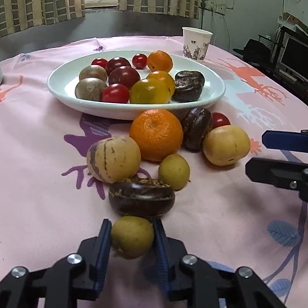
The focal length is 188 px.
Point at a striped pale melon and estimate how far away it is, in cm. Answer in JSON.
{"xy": [113, 159], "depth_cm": 12.5}
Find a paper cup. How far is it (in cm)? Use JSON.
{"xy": [196, 43], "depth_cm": 32.3}
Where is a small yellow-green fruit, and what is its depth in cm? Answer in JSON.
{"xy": [132, 241], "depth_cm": 10.3}
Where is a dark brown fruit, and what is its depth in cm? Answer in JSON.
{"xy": [141, 198], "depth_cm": 11.2}
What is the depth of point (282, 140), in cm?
13.4
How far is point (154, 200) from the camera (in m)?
0.112
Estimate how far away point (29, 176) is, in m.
0.155
